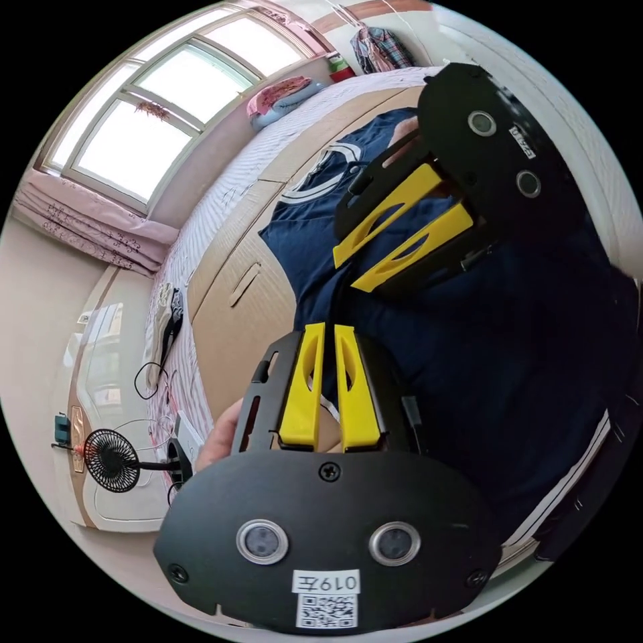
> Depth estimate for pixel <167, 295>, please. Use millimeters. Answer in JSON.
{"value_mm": 827}
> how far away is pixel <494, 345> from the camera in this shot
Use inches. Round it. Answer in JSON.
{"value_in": 6}
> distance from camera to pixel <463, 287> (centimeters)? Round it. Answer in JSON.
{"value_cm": 20}
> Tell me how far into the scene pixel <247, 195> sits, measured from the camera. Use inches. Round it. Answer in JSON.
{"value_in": 28}
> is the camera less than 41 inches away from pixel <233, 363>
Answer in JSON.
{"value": true}
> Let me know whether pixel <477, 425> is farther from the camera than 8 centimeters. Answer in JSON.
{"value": true}
